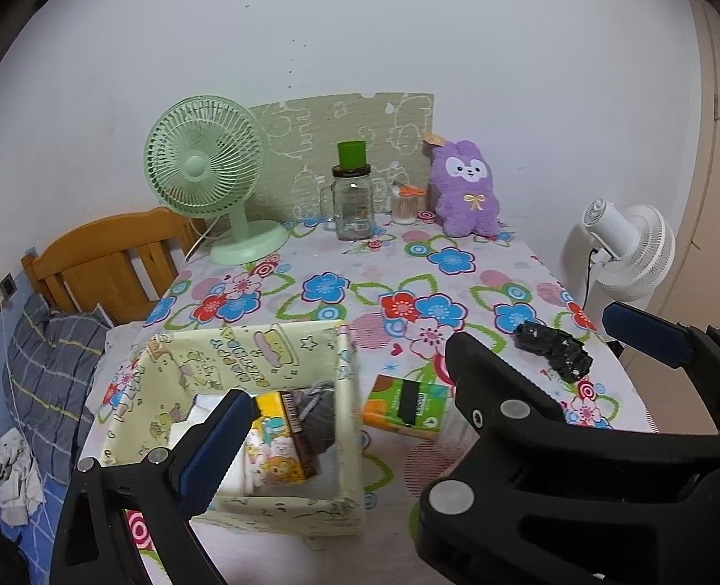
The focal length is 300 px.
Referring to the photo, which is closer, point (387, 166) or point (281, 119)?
point (281, 119)

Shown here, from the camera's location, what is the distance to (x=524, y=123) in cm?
56.2

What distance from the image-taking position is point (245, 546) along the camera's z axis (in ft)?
0.559

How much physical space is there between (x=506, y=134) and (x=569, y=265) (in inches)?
19.27

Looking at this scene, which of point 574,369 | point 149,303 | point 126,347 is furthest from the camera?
point 149,303

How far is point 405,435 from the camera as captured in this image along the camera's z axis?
25.5cm

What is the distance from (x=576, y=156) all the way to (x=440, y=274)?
58.4 centimetres

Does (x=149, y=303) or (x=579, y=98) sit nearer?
(x=579, y=98)

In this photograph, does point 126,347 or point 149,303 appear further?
point 149,303

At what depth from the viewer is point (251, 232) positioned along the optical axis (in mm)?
613

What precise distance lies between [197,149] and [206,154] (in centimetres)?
1.8

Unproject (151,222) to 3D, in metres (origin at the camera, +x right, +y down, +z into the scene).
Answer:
(-0.540, -0.185, 0.629)

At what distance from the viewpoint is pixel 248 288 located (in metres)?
0.479

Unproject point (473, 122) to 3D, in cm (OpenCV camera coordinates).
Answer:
(25.3, -39.2, 57.2)

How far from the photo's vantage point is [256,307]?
17.14 inches

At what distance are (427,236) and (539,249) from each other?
0.434 metres

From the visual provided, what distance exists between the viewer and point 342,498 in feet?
0.432

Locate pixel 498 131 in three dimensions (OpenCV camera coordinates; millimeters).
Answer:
(319, -384, 581)

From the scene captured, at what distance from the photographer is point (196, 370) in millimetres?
267

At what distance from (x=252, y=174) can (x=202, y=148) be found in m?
0.099

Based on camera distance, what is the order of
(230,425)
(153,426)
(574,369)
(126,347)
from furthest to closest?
(126,347) → (574,369) → (153,426) → (230,425)

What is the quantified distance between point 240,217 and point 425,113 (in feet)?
1.481

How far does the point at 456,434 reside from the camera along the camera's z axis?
226 mm
